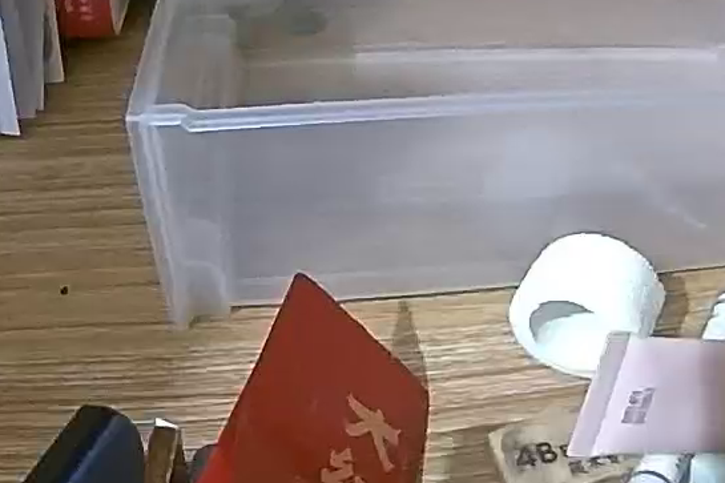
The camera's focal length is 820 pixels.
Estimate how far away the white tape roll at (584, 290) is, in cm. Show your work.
Actual span ≈ 4.1 cm
Opposite edges: (550, 366), (623, 244)
Span in the image = sqrt((623 - 550)^2 + (366 - 244)^2) = 142 px
Distance from the camera = focal length * actual span / span in the image = 820 * 4.1 / 142 = 23.7 cm
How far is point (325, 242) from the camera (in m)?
0.226
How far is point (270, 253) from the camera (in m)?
0.224
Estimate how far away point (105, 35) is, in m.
0.334
